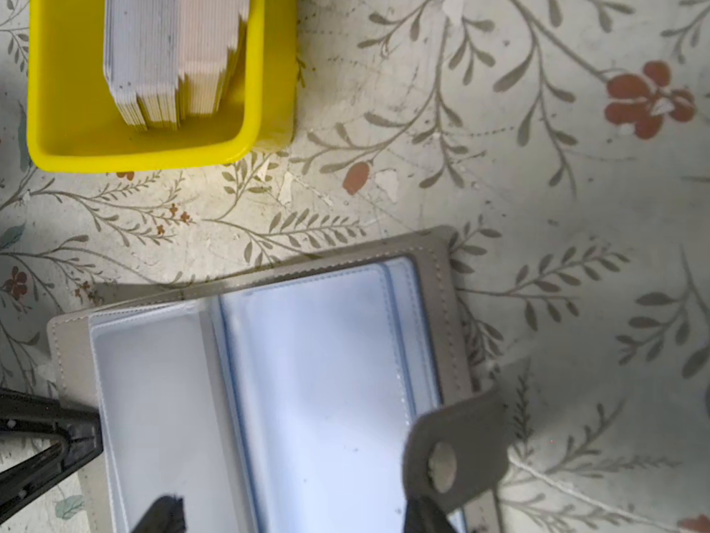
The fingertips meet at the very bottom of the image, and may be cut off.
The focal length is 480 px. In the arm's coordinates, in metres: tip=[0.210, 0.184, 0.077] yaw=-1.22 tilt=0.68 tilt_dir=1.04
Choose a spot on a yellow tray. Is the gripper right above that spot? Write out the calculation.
Yellow tray: at (83, 138)
Spot straight below the gripper: (381, 429)
Gap right in the image ~ -0.105 m
Gap up in the image ~ 0.093 m
Image right, in the arm's axes = (cos(yaw), sin(yaw)) = (cos(-1.22), sin(-1.22)) = (0.344, -0.939)
Image up, in the arm's axes = (-sin(yaw), cos(yaw)) = (0.939, 0.344)
Move = gap right * image right + gap up * image up = -0.105 * (0.344, -0.939) + 0.093 * (0.939, 0.344) = (0.051, 0.131) m
Goal = tip + move = (0.210, 0.184) + (0.051, 0.131) = (0.261, 0.315) m
Distance to move = sqrt(0.051**2 + 0.131**2) = 0.141 m
Lined up (within 0.02 m)? 0.141 >= 0.02, so no
